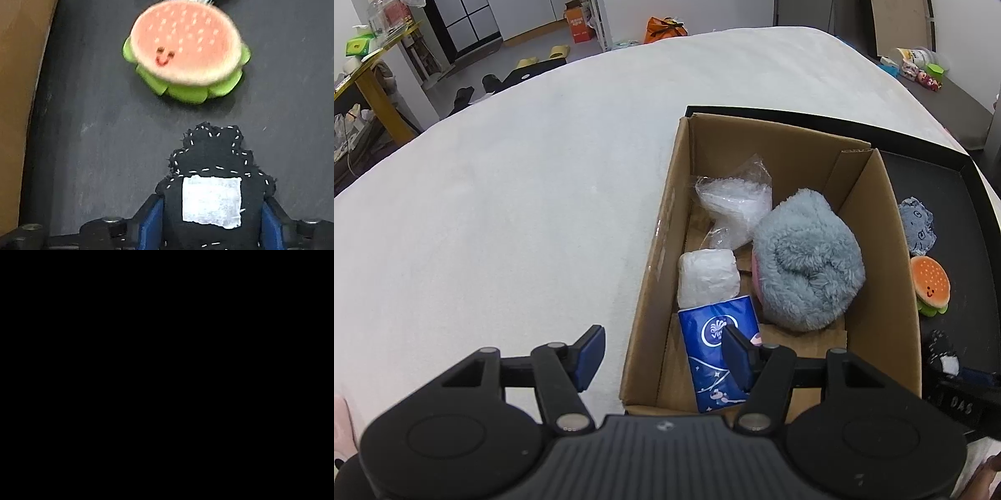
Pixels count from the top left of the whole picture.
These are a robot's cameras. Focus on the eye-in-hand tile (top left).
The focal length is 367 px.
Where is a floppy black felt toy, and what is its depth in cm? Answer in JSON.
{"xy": [213, 202], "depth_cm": 12.8}
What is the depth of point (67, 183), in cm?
17.4
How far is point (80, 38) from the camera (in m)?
0.207
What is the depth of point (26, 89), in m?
0.162
